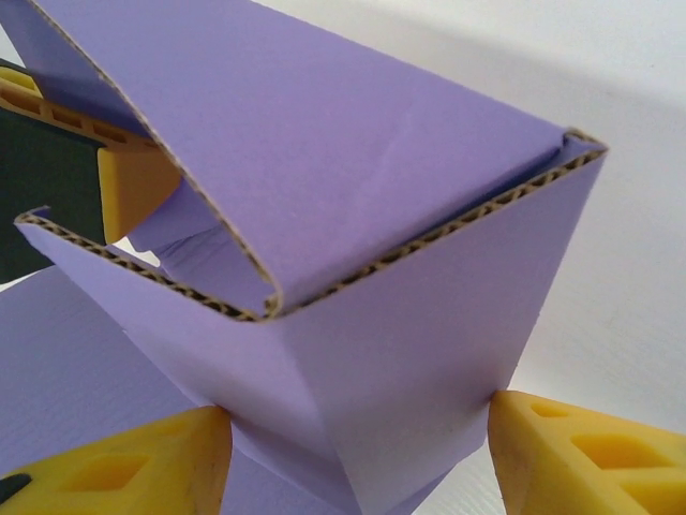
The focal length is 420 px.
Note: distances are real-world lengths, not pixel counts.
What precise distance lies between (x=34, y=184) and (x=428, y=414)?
12.7cm

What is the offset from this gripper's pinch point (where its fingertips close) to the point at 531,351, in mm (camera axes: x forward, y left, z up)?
(99, -85, -8)

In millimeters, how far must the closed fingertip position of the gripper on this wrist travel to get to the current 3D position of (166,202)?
115

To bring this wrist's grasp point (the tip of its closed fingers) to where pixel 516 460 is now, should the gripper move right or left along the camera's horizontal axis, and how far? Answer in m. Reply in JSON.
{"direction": "right", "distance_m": 0.031}

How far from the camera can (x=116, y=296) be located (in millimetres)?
73

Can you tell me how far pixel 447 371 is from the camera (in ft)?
0.246

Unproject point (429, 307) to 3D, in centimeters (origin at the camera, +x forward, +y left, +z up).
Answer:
(5.9, -1.2, -0.7)

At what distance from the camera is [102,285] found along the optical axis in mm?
72

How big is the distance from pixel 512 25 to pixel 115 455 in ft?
0.931

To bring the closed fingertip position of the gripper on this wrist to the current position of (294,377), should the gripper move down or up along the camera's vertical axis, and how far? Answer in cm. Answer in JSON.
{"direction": "up", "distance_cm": 2.0}

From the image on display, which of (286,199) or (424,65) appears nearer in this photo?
(286,199)

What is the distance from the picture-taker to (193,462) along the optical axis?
7.5 cm

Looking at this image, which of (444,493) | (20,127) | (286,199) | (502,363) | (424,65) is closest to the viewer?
(286,199)

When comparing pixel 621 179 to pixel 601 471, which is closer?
pixel 601 471

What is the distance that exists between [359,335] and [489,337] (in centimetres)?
3.2

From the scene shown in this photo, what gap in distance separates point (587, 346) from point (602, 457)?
13.1 cm

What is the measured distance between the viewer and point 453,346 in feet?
0.231

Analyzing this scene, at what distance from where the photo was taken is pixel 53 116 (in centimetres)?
12.5

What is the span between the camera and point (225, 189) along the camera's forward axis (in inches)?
2.08

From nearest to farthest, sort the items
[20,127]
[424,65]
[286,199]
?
1. [286,199]
2. [20,127]
3. [424,65]

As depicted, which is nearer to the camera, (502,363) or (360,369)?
(360,369)

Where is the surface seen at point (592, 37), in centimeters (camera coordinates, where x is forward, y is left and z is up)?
(23.1, -13.7, 12.2)

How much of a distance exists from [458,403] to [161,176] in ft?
0.415

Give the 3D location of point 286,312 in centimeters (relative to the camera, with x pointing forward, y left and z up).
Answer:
(4.6, 0.6, -0.6)

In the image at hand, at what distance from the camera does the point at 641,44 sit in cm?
22.1

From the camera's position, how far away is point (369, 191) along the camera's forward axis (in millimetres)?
54
